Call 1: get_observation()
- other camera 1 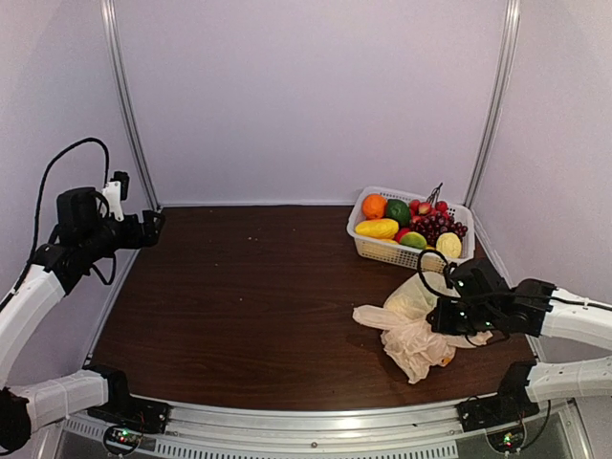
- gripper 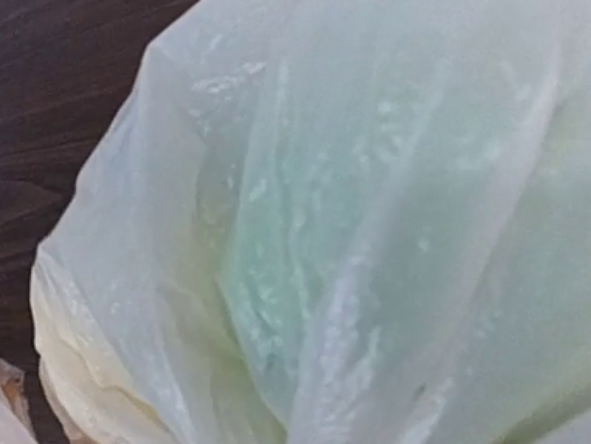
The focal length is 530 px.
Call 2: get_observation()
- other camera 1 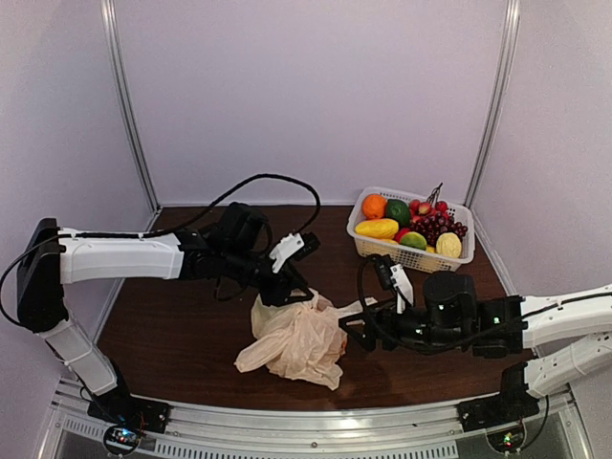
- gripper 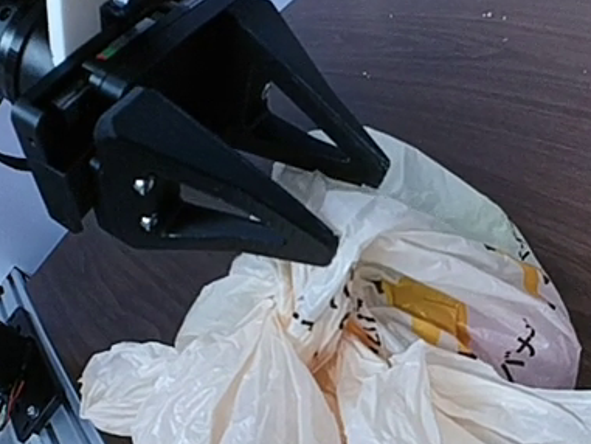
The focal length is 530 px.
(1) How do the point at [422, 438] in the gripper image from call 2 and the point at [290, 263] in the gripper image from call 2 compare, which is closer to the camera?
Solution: the point at [422, 438] in the gripper image from call 2
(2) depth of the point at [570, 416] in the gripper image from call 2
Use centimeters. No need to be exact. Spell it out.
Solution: twelve centimetres
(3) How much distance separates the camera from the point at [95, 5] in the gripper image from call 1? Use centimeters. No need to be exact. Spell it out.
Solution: twenty-eight centimetres
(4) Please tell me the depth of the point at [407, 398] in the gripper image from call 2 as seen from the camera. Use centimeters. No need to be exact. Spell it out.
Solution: fourteen centimetres
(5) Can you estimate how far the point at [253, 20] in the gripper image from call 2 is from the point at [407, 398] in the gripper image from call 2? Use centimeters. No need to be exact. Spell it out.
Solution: thirteen centimetres
